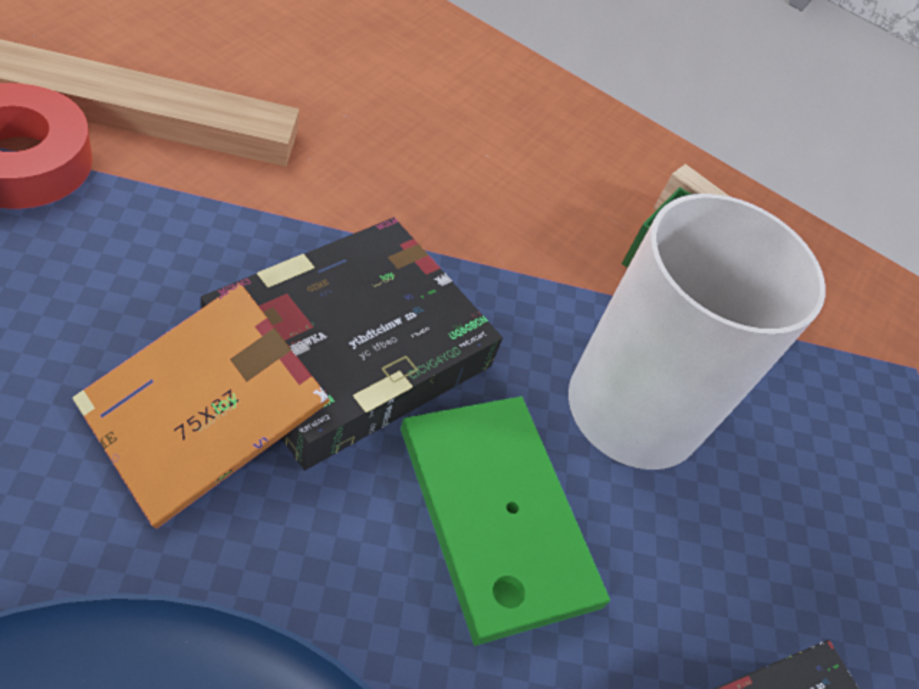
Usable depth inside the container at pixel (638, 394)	10.0 cm
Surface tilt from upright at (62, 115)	90°
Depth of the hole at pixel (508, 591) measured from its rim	0.6 cm
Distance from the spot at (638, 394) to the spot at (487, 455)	6.7 cm
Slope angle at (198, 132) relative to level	90°
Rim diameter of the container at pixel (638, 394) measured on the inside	6.5 cm
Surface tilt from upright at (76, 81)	90°
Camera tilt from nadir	39°
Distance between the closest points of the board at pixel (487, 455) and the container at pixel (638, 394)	2.4 cm
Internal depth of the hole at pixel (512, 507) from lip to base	0.7 cm
